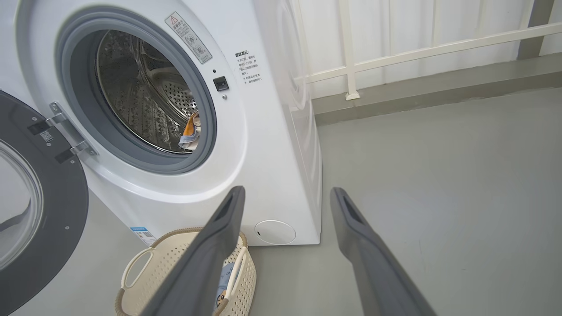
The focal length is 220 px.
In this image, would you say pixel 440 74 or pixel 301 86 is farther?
pixel 440 74

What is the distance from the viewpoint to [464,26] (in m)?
0.93

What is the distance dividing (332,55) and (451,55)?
1.914 ft

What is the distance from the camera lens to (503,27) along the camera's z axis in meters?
0.90

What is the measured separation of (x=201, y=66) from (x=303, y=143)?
0.26 meters

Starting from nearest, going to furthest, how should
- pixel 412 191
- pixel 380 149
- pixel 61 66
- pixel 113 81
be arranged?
pixel 61 66
pixel 113 81
pixel 412 191
pixel 380 149

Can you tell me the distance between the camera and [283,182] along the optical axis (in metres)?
0.46

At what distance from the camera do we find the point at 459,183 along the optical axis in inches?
23.94

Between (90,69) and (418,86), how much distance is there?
1246 mm

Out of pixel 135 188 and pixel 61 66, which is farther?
pixel 135 188

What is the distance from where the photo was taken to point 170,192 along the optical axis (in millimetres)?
564

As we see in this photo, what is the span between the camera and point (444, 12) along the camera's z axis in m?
0.91

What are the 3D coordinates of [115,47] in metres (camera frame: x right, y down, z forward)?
(-0.429, -0.283, 0.544)

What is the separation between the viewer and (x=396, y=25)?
962mm

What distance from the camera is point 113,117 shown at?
1.774 ft

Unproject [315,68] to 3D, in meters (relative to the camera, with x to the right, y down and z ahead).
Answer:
(0.181, -0.447, 1.098)

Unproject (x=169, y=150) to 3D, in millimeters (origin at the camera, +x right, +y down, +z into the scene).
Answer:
(-303, -14, 587)

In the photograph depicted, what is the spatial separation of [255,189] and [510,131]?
2.951 feet

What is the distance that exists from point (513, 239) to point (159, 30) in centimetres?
81.7

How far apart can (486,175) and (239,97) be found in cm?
72.6

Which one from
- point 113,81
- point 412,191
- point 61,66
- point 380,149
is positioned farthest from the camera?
point 380,149

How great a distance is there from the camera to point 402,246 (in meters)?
0.51

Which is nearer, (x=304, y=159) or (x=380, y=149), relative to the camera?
(x=304, y=159)
